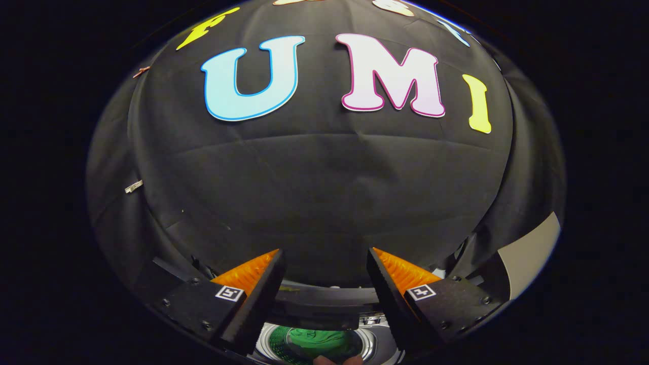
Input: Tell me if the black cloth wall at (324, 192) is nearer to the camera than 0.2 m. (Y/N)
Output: N
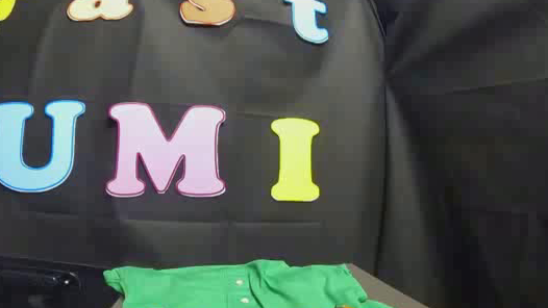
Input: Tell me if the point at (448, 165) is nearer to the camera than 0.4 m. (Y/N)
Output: N
